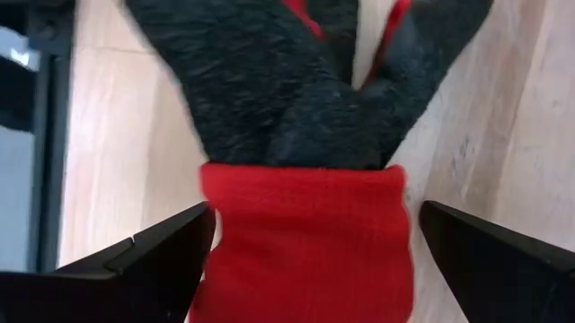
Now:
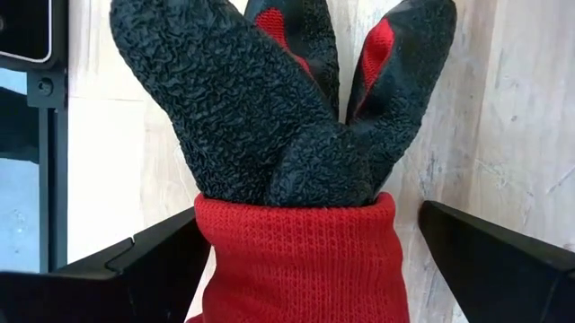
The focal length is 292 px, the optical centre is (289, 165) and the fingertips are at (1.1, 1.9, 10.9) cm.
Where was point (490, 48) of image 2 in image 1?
[540, 27]
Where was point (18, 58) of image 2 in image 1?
out of view
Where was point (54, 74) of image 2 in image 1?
[58, 16]
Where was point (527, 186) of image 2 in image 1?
[560, 172]
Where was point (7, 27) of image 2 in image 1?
out of view
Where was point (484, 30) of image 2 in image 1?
[536, 9]
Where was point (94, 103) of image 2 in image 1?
[102, 54]
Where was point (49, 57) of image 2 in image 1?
out of view
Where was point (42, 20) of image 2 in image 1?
out of view
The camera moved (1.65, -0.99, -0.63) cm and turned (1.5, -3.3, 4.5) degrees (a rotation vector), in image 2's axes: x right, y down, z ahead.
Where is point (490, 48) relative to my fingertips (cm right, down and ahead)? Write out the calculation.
Match in image 1: (540, 27)
Lens distortion: small
With the camera's turn undone = (540, 27) rotated by (-1.5, 3.3, -4.5) degrees = (555, 9)
Parallax in x = 555 − 490 = 65 px
Pixels from centre = 555 − 289 = 266 px
Depth = (focal length × move right − pixels from centre × move ahead) / parallax = (292 × 1.65 − 266 × (-0.63)) / 65 = (481.8 − (-167.58)) / 65 = 649.38 / 65 = 10.0 cm
Right of the camera = (x − centre x) × depth / focal length = (490 − 289) × 10.0 / 292 = 6.9 cm
Down from the camera = (y − centre y) × depth / focal length = (48 − 165) × 10.0 / 292 = -4.0 cm
From the fingertips = (right, down, depth) − fingertips = (6.9, -4.0, 10.0) − (1.1, 1.9, 10.9) = (5.8, -5.9, -0.9) cm
If I closed now, would that point be between the fingertips? no
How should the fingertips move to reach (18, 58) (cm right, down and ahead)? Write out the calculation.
Match in image 1: out of view, so can't triangulate
Depth by eye ≈ 12.6 cm
Right of the camera = (x − centre x) × depth / focal length = (18 − 289) × 12.6 / 292 = -11.7 cm
Down from the camera = (y − centre y) × depth / focal length = (58 − 165) × 12.6 / 292 = -4.6 cm
From the fingertips = (right, down, depth) − fingertips = (-11.7, -4.6, 12.6) − (1.1, 1.9, 10.9) = (-12.8, -6.5, 1.7) cm
If I closed now, would that point be between the fingertips? no
